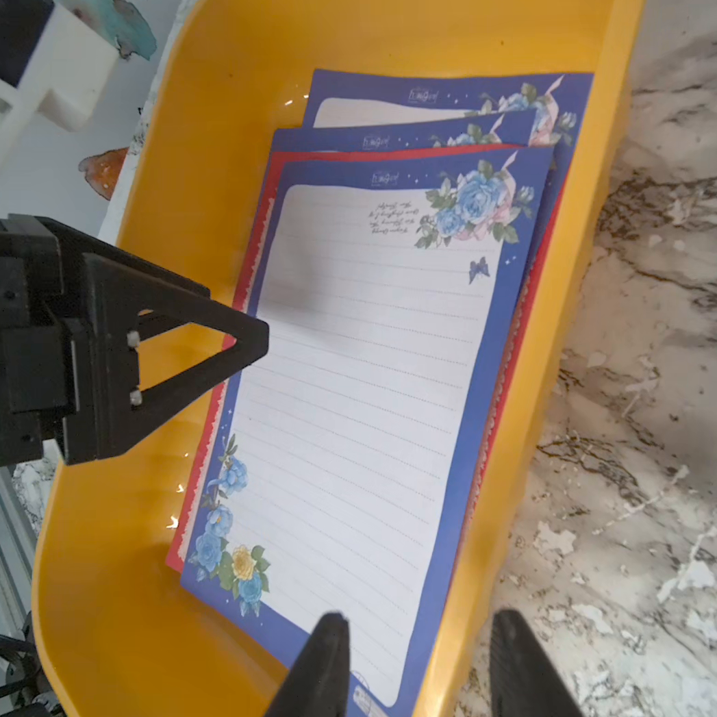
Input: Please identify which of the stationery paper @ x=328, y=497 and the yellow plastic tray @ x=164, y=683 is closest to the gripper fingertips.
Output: The closer one is the stationery paper.
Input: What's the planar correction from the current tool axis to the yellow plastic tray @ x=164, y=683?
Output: It's 12.7 cm to the left and 14.9 cm down.
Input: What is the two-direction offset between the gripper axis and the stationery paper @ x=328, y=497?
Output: The sideways and vertical offset from the gripper's axis to the stationery paper @ x=328, y=497 is 4.1 cm to the left and 6.5 cm down.
